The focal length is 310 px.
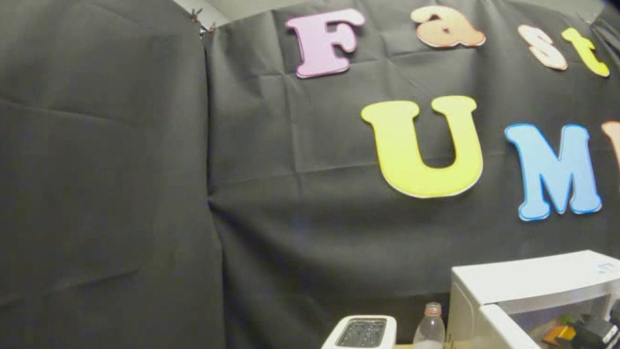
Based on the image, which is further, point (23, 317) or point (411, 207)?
point (411, 207)

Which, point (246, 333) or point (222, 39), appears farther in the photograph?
point (222, 39)

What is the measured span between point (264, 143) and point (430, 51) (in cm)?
69.8

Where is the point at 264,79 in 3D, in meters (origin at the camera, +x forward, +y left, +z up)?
(1.040, 0.150, 0.397)

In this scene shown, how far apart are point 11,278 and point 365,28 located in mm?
1305

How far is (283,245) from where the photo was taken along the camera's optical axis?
0.858 metres

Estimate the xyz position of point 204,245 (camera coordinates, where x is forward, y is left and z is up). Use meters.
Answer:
(0.826, 0.312, -0.236)

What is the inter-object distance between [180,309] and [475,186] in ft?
2.981

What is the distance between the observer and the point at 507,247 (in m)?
0.728

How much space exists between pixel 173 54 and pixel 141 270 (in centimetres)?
82.6

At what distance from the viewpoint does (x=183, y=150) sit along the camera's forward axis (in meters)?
0.855

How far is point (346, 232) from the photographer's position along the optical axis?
2.721 feet

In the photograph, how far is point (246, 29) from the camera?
44.81 inches

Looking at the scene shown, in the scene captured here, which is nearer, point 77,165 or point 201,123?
point 77,165

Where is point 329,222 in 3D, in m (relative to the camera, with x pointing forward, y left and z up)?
(0.847, -0.056, -0.153)

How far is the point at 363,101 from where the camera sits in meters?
0.932

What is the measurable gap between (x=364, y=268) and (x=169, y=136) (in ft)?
2.320

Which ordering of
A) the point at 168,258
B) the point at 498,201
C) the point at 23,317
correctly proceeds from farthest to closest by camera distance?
the point at 498,201
the point at 168,258
the point at 23,317

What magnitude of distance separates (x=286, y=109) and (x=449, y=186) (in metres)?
0.576

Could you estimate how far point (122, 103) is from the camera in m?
0.663

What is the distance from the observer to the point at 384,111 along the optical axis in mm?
905

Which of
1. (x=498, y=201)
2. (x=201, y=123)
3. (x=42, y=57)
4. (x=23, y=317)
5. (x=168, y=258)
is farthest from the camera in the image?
(x=201, y=123)

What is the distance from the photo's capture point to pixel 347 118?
3.043ft
